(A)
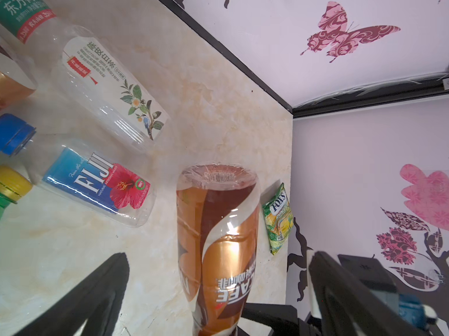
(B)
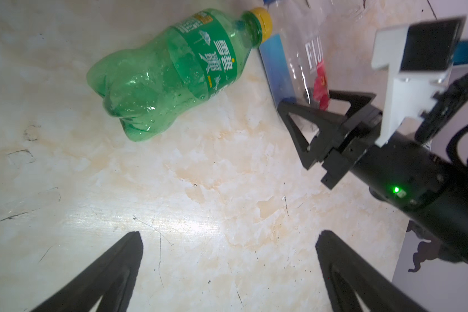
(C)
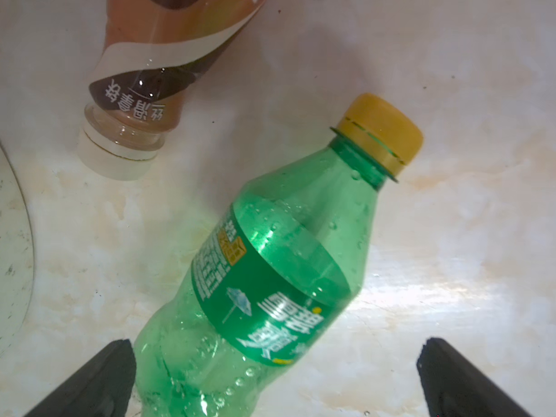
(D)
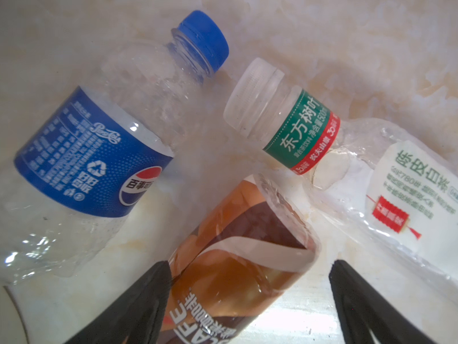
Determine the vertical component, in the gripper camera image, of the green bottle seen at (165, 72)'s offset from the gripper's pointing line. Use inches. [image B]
up by 2.6
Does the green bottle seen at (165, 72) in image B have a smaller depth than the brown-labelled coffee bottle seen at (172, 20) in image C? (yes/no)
no
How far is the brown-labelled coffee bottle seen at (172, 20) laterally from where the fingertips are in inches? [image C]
left by 1.3
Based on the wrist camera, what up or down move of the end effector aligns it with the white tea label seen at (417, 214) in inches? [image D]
up by 0.9
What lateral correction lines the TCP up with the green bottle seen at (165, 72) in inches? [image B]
left by 1.6
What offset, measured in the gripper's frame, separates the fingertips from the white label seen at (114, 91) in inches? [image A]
left by 4.3; up by 2.0; forward by 6.1
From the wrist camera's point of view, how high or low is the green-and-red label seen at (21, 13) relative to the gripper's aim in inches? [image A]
up by 4.5
